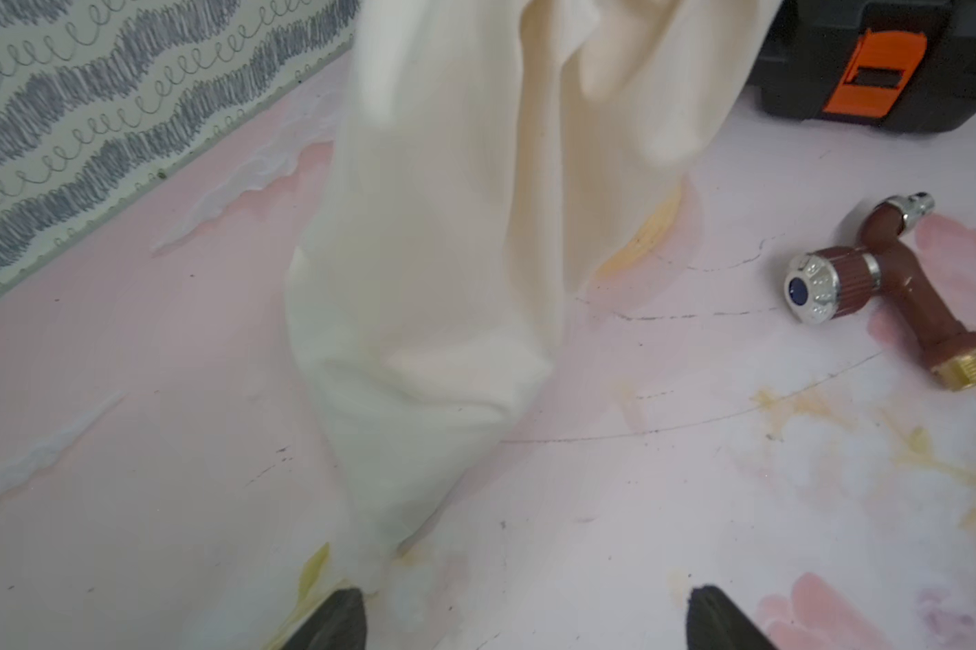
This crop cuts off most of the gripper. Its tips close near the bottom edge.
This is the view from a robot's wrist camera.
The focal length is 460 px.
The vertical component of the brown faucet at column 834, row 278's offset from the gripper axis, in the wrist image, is 1.0 centimetres up.
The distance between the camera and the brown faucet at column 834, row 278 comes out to 24.5 centimetres.
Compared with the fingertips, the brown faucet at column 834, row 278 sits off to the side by 16.3 centimetres right.
